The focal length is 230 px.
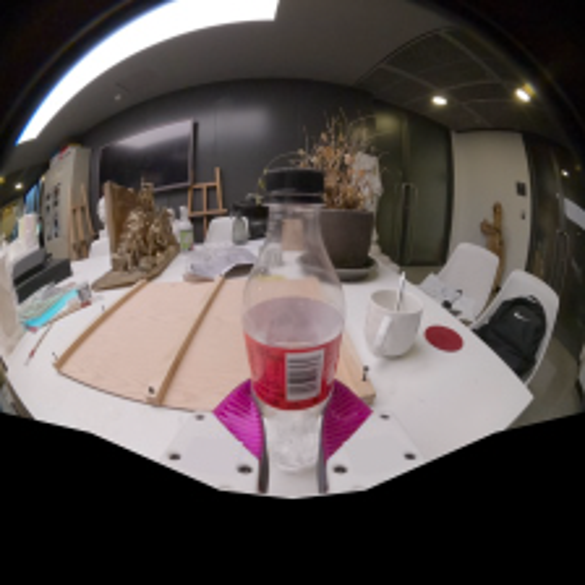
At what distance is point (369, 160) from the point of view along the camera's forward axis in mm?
2083

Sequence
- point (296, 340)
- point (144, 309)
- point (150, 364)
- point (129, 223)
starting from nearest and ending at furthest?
point (296, 340), point (150, 364), point (144, 309), point (129, 223)

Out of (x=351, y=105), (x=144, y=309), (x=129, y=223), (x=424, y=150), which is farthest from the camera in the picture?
(x=424, y=150)

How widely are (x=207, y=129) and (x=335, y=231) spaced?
254.1 cm

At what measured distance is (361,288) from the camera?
59.9 centimetres

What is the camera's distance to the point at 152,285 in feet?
2.008

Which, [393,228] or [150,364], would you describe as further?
[393,228]

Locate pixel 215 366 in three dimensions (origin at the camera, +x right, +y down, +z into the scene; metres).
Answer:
(-0.116, 0.112, 0.310)

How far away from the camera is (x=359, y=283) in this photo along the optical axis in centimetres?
63.8

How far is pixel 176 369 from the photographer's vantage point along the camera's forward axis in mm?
295

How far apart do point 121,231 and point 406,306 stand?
987mm

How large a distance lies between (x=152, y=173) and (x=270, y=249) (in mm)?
2933

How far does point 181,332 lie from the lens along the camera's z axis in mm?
360

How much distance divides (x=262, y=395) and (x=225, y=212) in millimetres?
2619

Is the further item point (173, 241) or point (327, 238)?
point (173, 241)

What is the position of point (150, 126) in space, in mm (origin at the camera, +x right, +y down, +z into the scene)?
(-1835, -2101, 1826)

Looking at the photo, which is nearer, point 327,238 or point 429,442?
point 429,442

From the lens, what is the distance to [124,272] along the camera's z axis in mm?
649

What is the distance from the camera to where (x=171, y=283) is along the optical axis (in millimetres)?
633

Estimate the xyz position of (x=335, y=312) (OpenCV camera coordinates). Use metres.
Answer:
(0.016, 0.008, 0.089)

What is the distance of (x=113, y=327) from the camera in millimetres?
379

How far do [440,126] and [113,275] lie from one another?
4.626 m

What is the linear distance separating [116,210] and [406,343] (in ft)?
3.305
